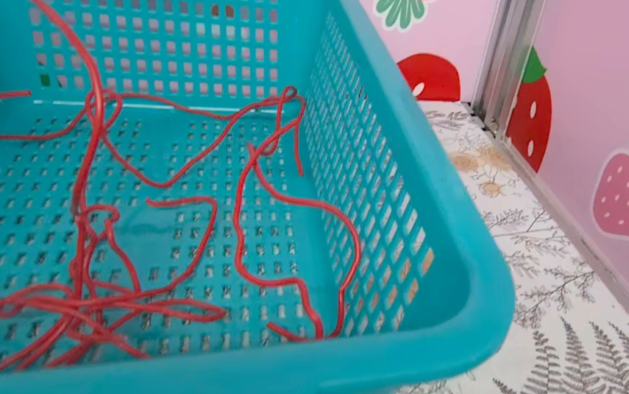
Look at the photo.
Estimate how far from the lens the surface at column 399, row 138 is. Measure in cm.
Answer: 21.0 centimeters
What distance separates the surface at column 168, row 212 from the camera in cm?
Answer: 31.8 centimeters
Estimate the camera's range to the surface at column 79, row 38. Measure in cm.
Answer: 39.0 centimeters
